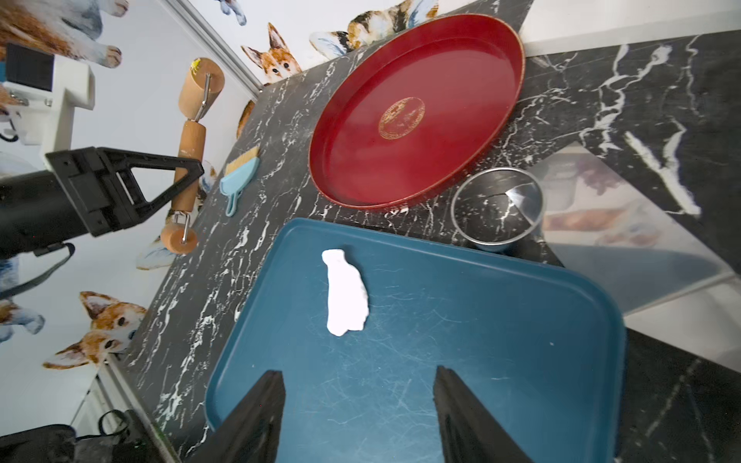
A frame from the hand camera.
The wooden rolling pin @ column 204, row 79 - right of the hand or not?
No
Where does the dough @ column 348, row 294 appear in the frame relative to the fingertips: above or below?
The dough @ column 348, row 294 appears above the fingertips in the frame.
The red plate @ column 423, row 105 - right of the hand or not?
Yes
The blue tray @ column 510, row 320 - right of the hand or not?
Yes
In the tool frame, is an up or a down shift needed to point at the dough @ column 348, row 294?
Move down.
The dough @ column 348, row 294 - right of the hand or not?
No
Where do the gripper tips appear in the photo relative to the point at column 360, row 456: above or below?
The gripper tips appear above the point at column 360, row 456 in the photo.
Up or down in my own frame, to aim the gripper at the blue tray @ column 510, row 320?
It's down in the gripper's frame.
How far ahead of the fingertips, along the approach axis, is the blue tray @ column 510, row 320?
I'd say 0.094 m.
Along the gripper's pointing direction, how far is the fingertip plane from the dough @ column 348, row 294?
Roughly 0.164 m.
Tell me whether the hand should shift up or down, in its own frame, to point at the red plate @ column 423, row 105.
You'd move up.
